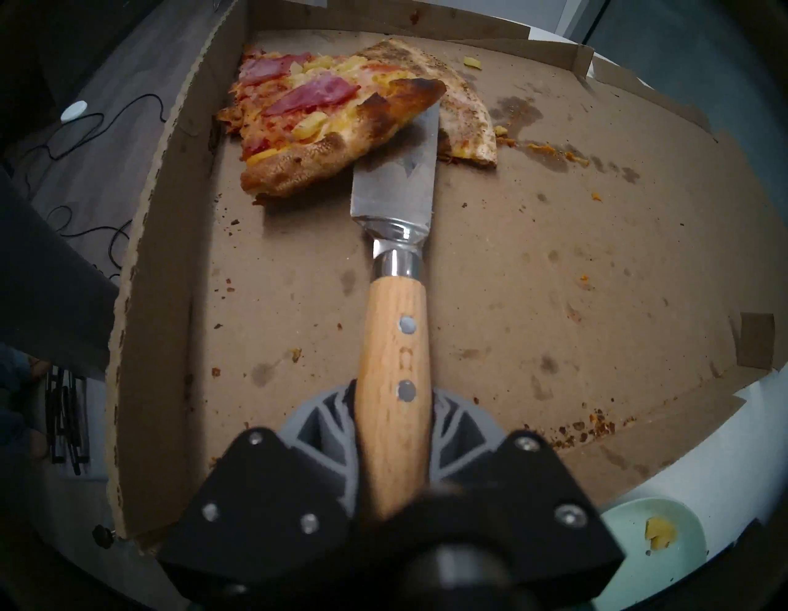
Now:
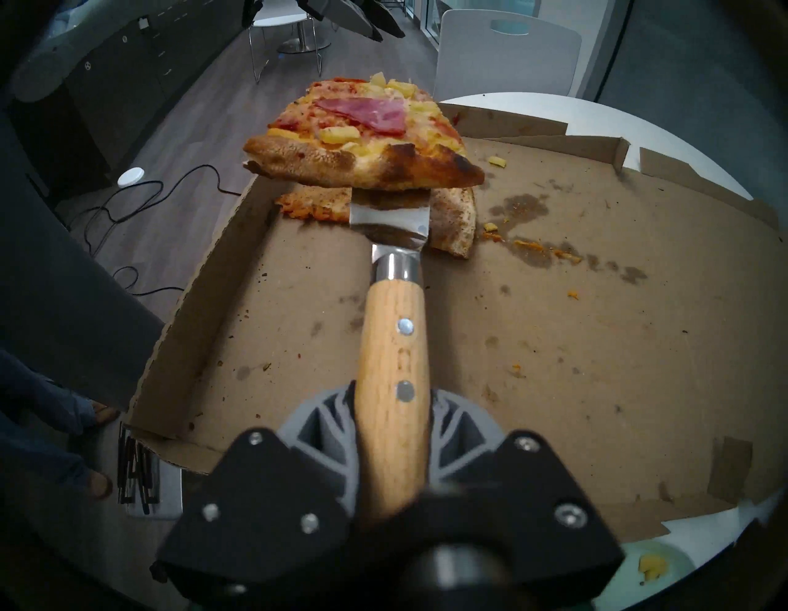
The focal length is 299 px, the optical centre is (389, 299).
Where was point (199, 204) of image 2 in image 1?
[138, 135]
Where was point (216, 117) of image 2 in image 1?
[167, 45]
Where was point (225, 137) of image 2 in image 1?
[174, 65]
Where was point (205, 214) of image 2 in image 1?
[144, 146]
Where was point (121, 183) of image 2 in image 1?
[64, 118]
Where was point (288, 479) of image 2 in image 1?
on the gripper
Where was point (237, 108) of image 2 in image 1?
[190, 36]
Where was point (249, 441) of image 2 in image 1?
on the gripper
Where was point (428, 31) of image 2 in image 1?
out of view
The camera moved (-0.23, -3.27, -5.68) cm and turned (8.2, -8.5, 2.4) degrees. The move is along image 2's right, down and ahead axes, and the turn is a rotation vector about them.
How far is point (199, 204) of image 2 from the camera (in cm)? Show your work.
In image 1: (138, 135)
Lens distortion: too large to triangulate
Estimated depth: about 141.4 cm
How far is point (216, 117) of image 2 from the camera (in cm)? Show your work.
In image 1: (167, 45)
Lens distortion: too large to triangulate
Estimated depth: about 188.6 cm
